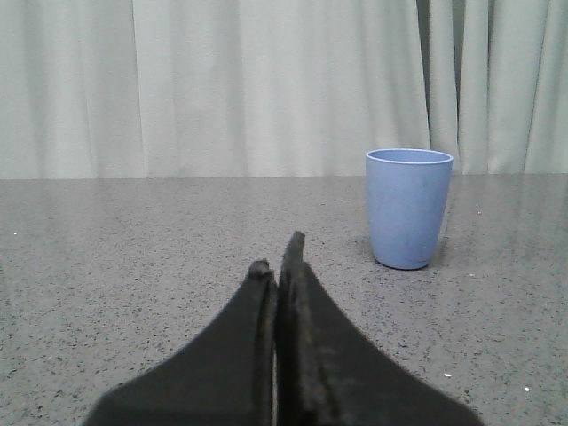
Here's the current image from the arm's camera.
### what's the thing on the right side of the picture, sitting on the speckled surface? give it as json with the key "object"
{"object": "cup"}

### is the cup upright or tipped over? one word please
upright

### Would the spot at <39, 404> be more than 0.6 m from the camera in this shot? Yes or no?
No

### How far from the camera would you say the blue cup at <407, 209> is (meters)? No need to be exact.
0.39 m

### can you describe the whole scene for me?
a light blue cup stands on a grey speckled surface, with pale curtains hanging behind it. dark gripper fingers poke in from the bottom of the view, and the rest of the surface looks empty.

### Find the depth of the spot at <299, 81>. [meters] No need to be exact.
0.76 m

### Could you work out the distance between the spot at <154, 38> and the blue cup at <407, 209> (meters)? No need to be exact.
0.54 m

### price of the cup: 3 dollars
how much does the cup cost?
the cup costs 3 dollars.

